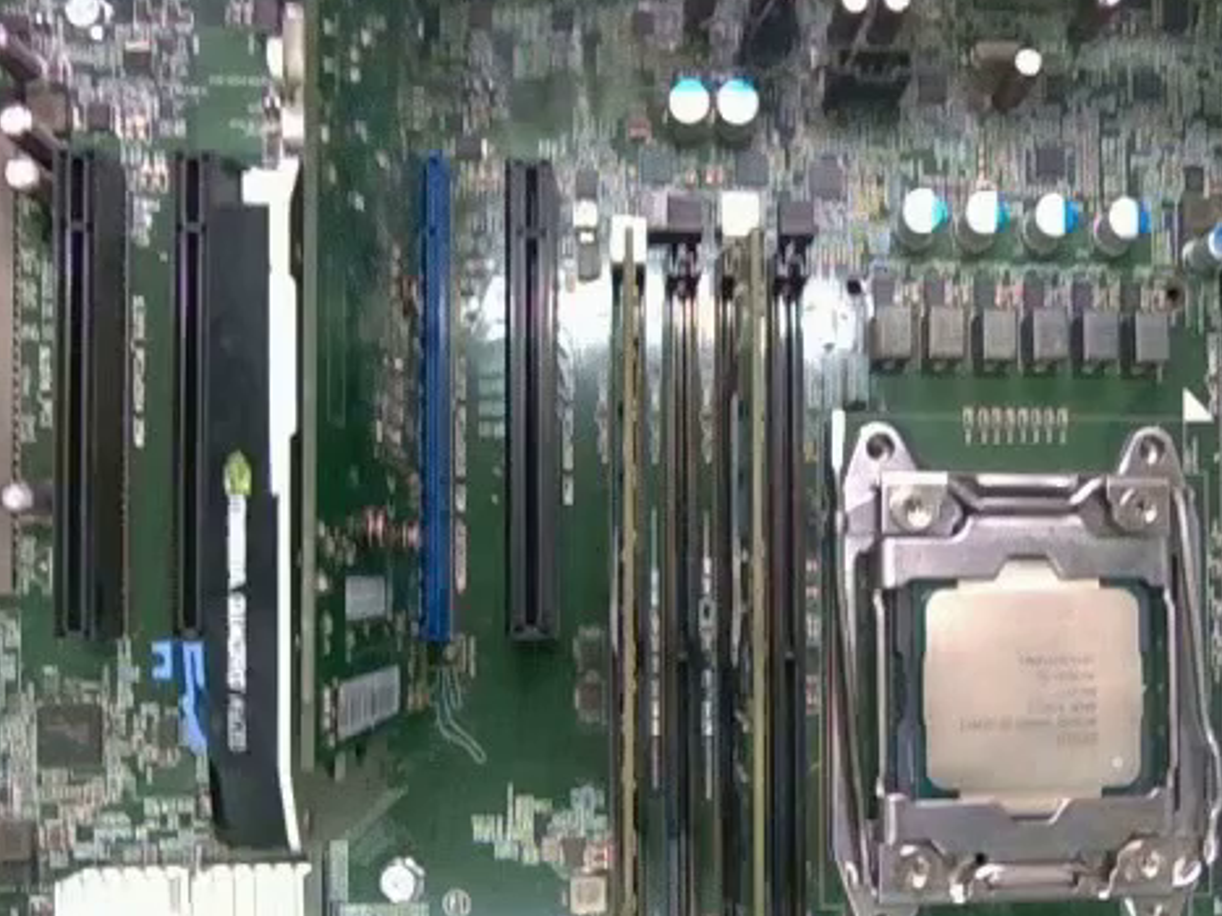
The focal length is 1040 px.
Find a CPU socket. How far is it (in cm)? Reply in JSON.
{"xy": [1021, 744], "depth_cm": 19.9}
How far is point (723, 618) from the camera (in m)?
0.20
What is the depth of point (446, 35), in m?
0.20
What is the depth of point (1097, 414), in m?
0.21
